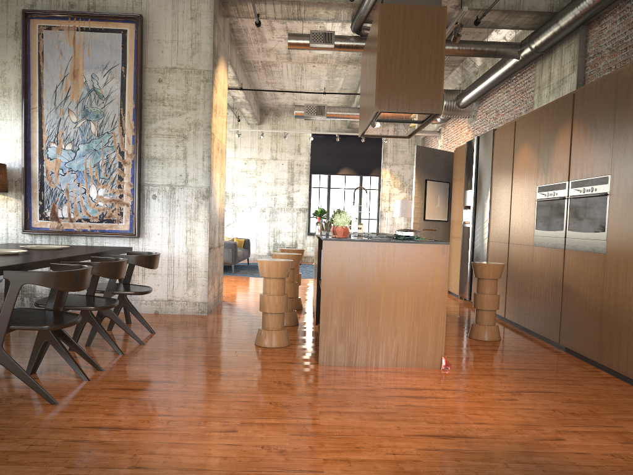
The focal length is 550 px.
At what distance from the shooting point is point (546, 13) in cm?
825

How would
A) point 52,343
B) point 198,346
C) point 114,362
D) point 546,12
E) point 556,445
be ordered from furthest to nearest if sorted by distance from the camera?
1. point 546,12
2. point 198,346
3. point 114,362
4. point 52,343
5. point 556,445

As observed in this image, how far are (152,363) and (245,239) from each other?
454 inches

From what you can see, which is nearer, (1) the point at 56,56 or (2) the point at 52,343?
(2) the point at 52,343

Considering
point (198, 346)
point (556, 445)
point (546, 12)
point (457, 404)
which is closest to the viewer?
point (556, 445)

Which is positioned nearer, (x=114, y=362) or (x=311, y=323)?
(x=114, y=362)

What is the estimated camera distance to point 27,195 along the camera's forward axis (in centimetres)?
785

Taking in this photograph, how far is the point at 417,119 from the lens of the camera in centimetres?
575

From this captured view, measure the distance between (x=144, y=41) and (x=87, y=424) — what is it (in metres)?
5.88

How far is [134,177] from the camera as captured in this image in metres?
7.80

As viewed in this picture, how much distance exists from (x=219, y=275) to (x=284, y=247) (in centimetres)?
961

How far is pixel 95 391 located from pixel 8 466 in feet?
4.44

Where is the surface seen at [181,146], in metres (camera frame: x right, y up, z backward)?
(-1.94, 1.56, -7.85)

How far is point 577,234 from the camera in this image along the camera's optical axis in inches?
242

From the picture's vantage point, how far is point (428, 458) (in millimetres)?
3333

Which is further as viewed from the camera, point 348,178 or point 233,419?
point 348,178

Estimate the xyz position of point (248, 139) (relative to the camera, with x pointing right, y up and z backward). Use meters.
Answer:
(-2.35, 3.99, -18.88)

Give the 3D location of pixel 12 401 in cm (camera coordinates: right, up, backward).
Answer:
(-227, -109, -408)

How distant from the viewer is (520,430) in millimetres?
3855

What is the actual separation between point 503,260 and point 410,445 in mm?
5469

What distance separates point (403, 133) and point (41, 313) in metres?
4.42

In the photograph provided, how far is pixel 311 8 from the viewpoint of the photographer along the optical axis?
8.39 meters

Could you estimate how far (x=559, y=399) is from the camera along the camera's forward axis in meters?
4.59
